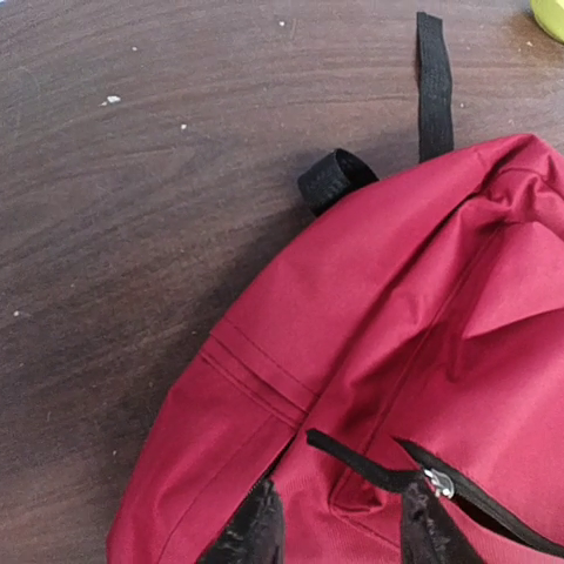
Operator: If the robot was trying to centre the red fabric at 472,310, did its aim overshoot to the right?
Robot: No
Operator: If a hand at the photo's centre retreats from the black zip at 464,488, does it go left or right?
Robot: Left
